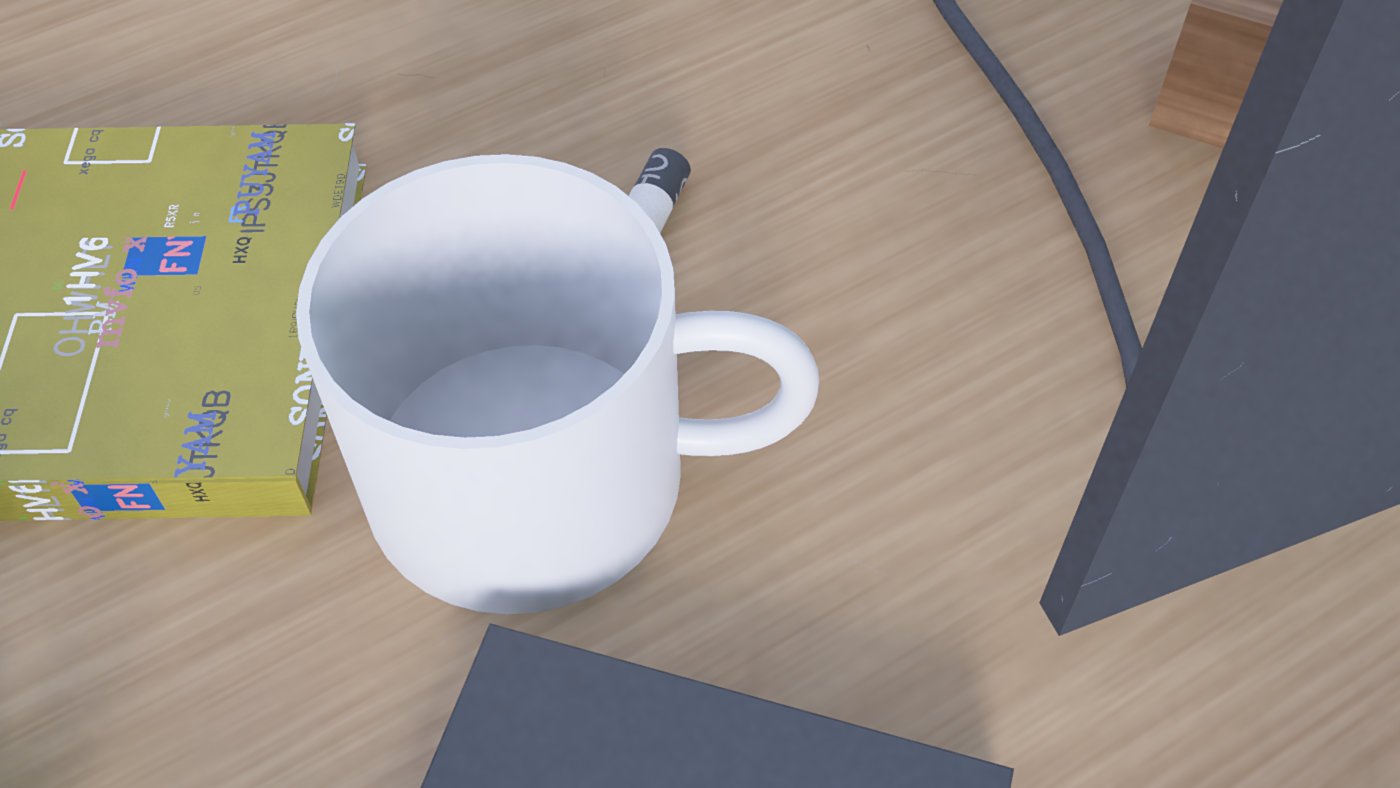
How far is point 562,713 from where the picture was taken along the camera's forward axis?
350 millimetres

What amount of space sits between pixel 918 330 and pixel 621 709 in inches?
6.25

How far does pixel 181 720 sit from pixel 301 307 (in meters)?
0.115

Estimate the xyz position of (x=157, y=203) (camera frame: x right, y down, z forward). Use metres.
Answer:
(-0.168, -0.059, 0.449)

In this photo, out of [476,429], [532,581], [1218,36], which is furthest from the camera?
[1218,36]

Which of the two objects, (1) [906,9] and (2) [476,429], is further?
(1) [906,9]

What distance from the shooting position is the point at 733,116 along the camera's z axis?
1.630 ft

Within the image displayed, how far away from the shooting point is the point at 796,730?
347mm

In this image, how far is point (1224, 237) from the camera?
0.194 m

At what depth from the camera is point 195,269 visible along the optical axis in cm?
43.4

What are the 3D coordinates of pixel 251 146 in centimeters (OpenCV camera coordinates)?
(-14.3, -7.9, 46.3)

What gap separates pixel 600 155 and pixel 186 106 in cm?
14.6

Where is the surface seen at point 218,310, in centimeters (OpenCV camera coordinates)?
(-14.1, -2.4, 42.5)

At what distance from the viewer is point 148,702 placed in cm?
37.6

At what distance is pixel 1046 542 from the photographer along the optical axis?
401mm

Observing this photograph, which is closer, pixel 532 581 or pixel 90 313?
pixel 532 581

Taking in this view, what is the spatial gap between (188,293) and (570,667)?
170 millimetres

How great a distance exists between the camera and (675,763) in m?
0.342

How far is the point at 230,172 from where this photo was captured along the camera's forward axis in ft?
1.498

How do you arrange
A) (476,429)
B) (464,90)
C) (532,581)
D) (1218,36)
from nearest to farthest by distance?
(532,581)
(476,429)
(1218,36)
(464,90)

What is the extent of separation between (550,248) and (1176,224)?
0.679ft

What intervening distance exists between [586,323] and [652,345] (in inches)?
3.37
